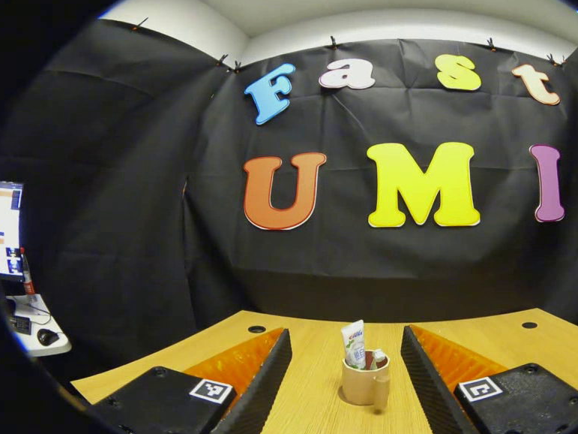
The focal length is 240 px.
[INFO] greater camera distance (the white toothpaste tube at (354, 344), the spot at (297, 323)): spot at (297, 323)
[INFO] greater camera distance (the spot at (438, 290), the beige cup at (363, 389)): spot at (438, 290)
[INFO] greater camera distance (the spot at (294, 55), the spot at (480, 349)): spot at (294, 55)
[INFO] greater camera distance (the spot at (203, 140), the spot at (329, 309)): spot at (203, 140)
[INFO] the spot at (286, 246) depth value (metres): 0.74
